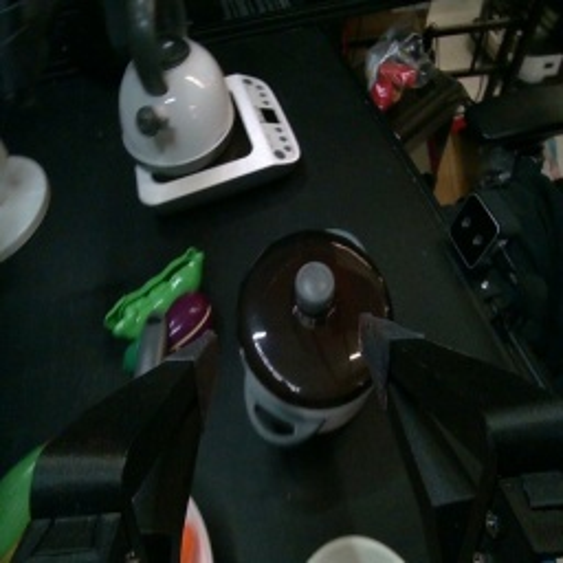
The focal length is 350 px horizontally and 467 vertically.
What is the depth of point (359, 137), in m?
0.466
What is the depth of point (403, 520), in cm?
25.6
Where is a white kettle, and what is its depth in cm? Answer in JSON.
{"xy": [177, 115], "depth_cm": 35.3}
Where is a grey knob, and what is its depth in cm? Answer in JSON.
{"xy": [313, 280], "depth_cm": 23.7}
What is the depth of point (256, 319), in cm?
24.8
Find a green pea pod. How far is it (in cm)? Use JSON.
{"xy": [126, 319], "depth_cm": 30.1}
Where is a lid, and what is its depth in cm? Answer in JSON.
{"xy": [302, 302], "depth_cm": 23.5}
